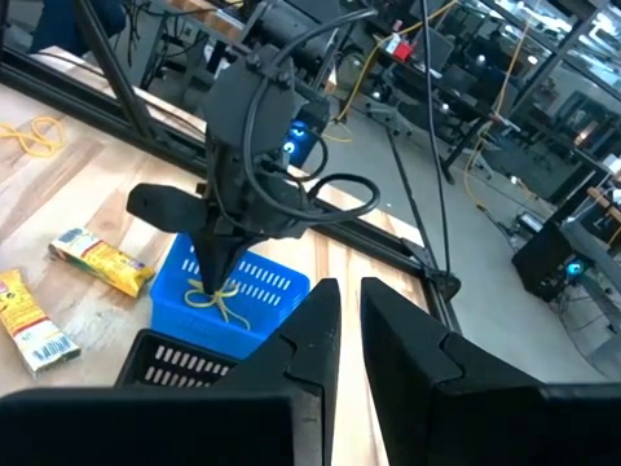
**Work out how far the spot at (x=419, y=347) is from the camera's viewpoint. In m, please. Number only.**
0.07

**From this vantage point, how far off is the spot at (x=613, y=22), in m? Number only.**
3.63

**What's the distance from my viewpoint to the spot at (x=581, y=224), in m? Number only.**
3.40

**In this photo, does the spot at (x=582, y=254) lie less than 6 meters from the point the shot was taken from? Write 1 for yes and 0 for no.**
1

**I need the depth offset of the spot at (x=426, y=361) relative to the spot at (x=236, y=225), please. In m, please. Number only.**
-0.29

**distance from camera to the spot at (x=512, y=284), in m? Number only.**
3.15

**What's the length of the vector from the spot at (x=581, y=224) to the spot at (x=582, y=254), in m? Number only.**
0.48

